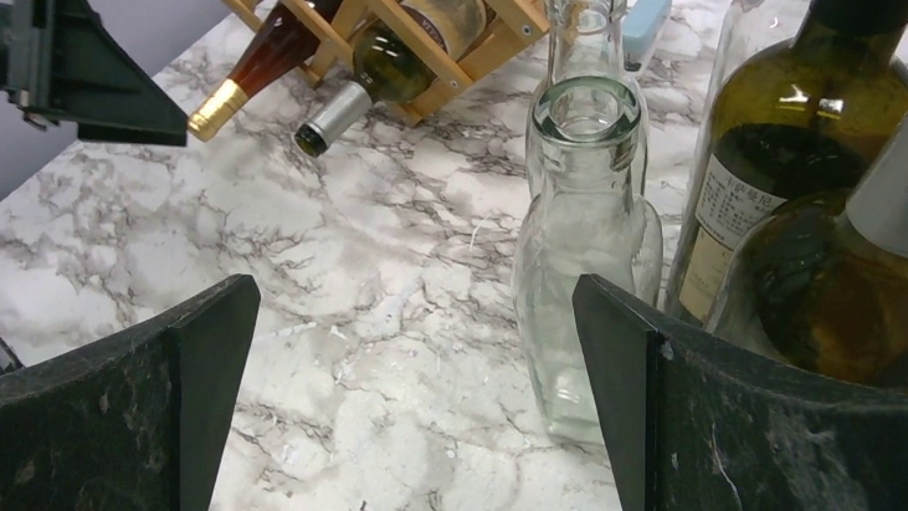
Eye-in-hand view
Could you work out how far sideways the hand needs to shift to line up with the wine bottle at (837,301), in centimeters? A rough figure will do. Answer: For the wine bottle at (837,301): 12 cm to the right.
